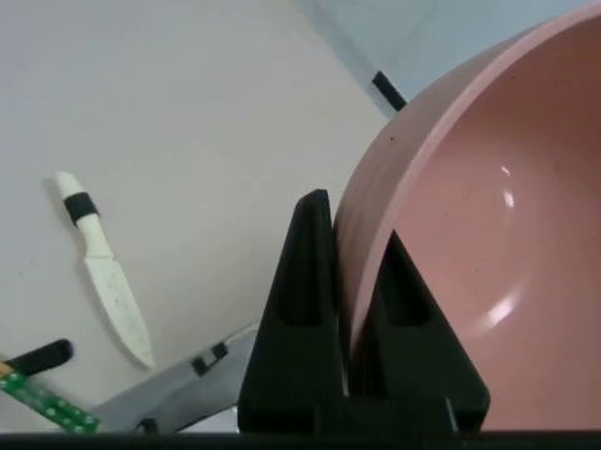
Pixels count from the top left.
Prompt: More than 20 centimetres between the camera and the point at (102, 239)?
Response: Yes

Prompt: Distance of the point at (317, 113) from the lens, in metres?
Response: 0.696

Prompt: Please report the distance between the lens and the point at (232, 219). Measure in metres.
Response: 0.477

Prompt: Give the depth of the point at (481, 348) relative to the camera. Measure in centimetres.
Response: 16.0

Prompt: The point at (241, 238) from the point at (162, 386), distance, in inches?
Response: 7.0

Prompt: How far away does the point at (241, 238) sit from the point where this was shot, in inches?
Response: 18.4

